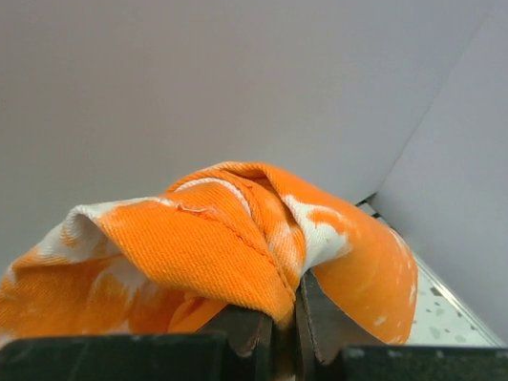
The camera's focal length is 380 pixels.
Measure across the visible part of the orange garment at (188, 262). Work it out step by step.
Physical size ≈ 16.8 cm
Endpoints: (2, 278), (405, 245)
Size in the image = sqrt((405 - 2)^2 + (278 - 245)^2) = 404 px
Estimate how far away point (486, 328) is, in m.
0.465
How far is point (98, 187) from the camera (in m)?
0.222
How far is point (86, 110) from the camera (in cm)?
18.2
